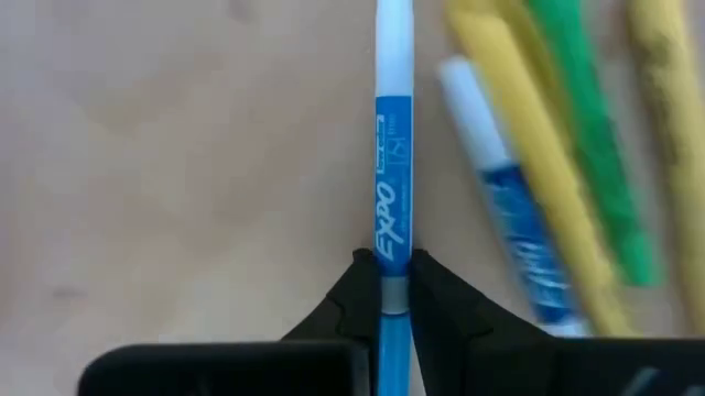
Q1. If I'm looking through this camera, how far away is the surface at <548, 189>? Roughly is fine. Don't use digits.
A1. ten centimetres

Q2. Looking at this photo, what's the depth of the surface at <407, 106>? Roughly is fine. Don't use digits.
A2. nine centimetres

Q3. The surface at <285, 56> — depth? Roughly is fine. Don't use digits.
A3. eleven centimetres

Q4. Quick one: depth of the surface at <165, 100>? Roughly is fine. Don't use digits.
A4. eleven centimetres

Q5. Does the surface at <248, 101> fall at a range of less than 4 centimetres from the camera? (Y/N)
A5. N

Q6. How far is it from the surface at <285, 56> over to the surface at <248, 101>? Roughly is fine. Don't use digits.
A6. two centimetres

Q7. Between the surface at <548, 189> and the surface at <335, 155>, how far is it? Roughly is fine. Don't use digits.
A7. six centimetres

